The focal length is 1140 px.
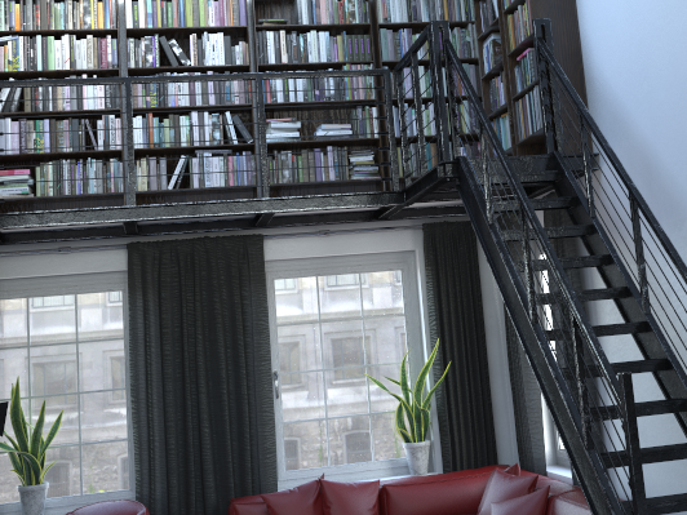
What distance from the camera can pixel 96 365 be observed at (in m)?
8.22

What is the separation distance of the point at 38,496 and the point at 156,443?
0.81 metres

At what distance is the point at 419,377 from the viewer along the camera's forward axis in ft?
26.8

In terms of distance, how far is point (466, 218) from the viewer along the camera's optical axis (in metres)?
8.56

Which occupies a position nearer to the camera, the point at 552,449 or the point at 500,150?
the point at 500,150

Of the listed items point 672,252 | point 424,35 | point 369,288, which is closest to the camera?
point 672,252

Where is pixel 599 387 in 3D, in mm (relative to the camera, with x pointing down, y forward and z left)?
(776, 6859, -1530)

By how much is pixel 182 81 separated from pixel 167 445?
2.45m

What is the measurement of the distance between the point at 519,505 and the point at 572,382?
2.56 feet

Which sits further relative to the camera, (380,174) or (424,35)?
(380,174)

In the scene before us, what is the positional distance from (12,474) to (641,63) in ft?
16.4

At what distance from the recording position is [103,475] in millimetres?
8167

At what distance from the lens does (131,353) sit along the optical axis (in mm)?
8067

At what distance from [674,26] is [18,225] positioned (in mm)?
4099

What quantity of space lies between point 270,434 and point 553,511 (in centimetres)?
225

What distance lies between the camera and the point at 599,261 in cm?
579

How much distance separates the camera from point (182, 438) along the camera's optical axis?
26.4 ft

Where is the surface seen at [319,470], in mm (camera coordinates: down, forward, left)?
(1492, 8358, 158)

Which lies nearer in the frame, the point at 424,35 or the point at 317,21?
the point at 424,35

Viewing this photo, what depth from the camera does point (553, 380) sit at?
510 cm

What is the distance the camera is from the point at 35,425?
7.77 m

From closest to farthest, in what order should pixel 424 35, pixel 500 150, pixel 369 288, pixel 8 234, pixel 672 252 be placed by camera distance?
pixel 672 252
pixel 500 150
pixel 424 35
pixel 8 234
pixel 369 288

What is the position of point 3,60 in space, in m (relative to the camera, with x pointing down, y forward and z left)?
(-1.35, 7.90, 2.31)
